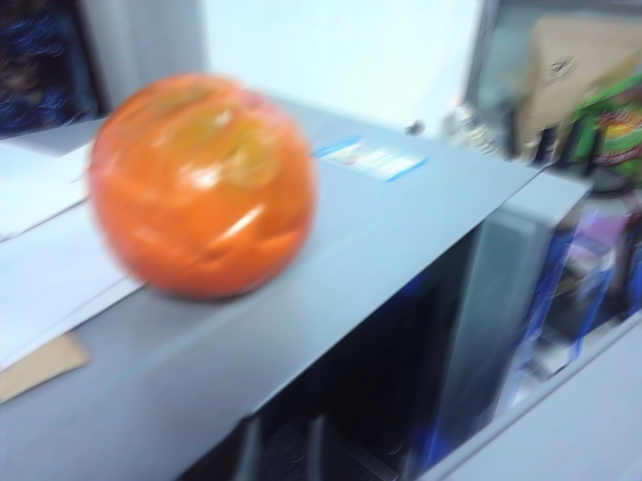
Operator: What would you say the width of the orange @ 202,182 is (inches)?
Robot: 3.0in
